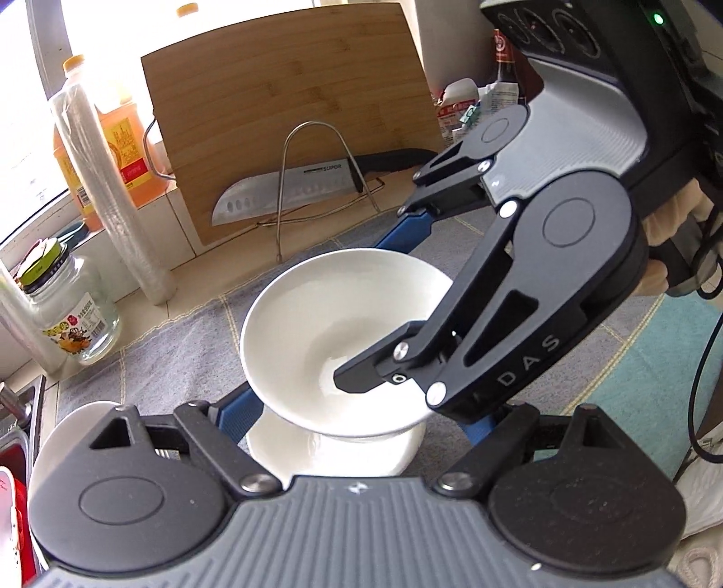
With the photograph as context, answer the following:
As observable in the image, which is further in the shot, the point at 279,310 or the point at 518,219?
the point at 279,310

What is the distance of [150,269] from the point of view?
0.362 m

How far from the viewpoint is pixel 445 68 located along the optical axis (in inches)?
18.11

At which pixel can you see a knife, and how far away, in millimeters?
[318,181], 382 millimeters

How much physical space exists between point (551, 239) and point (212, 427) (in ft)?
0.352

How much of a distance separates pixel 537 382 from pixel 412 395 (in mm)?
146

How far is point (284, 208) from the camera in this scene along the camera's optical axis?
38.6 cm

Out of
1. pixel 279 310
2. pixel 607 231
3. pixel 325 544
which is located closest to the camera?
pixel 325 544

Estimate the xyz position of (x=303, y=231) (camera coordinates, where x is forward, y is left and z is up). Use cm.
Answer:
(44.3, 7.4, 9.8)

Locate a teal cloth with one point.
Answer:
(655, 376)

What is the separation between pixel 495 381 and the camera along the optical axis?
0.278 feet

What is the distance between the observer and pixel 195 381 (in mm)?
287

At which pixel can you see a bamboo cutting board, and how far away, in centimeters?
(288, 113), 34.7 centimeters

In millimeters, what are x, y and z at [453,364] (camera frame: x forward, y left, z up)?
(94, -27, -17)

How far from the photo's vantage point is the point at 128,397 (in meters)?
0.285

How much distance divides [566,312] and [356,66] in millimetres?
423

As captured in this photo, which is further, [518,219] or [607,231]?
[518,219]

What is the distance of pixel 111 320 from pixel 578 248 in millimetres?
471

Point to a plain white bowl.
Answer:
(334,317)

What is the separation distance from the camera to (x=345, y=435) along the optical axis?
11.9cm

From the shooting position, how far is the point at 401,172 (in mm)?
537
